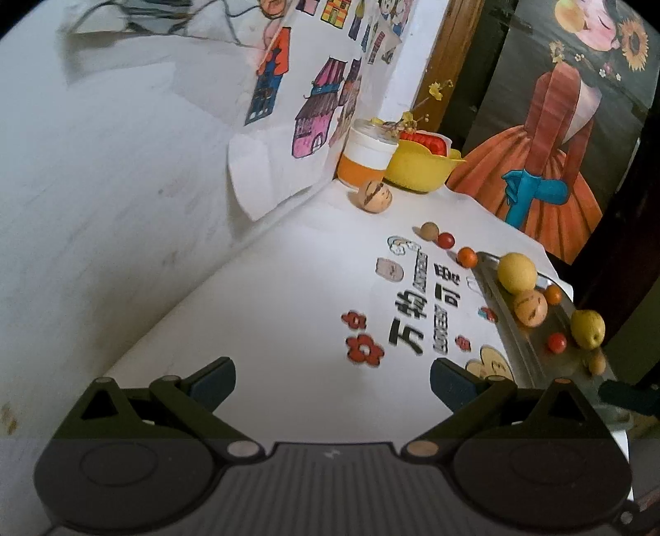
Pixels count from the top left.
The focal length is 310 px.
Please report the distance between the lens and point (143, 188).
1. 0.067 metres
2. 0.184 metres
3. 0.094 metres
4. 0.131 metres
4
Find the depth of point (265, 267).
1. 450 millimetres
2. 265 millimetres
2
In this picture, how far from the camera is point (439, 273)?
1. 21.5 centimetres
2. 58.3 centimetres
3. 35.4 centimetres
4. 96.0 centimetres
3
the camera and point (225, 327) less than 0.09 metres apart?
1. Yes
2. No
2
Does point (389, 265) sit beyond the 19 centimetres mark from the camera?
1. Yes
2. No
1
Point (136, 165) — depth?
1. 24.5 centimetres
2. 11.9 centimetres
2
